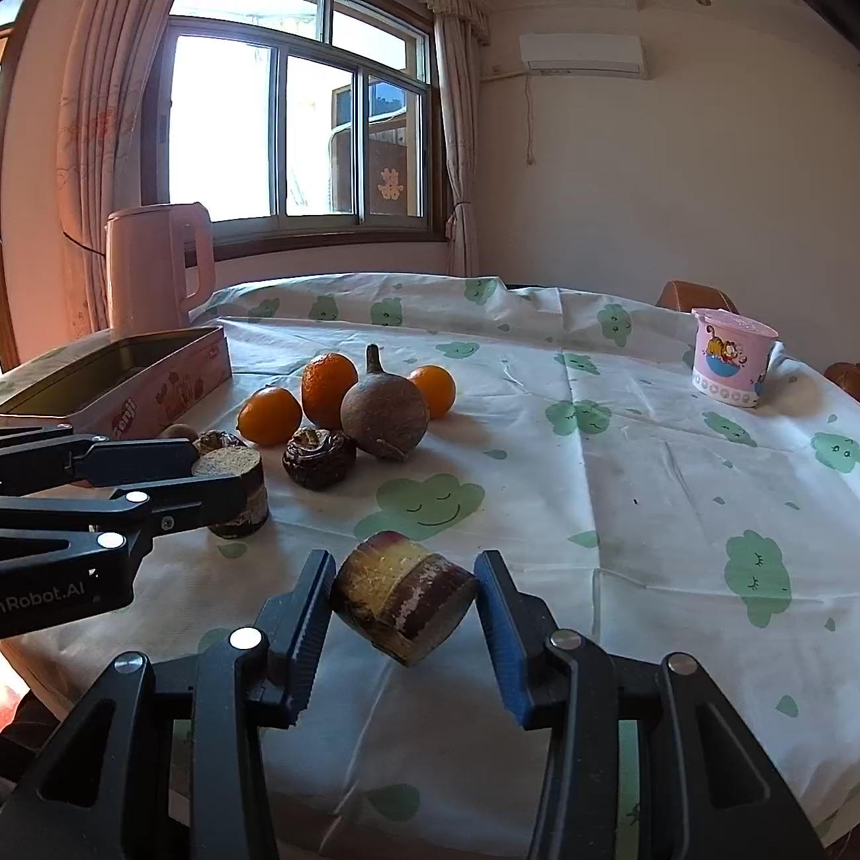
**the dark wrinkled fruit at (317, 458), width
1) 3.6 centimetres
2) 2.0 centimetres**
1

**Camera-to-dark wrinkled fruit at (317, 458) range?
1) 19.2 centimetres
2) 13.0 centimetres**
1

